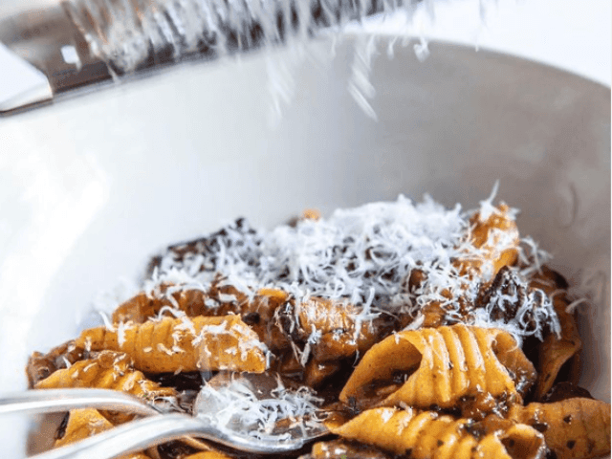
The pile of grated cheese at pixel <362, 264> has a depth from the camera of 23.5 centimeters.
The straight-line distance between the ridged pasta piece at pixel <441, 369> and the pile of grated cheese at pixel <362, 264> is 4.0 centimeters.
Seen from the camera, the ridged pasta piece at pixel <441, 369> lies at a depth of 20.3 centimeters.
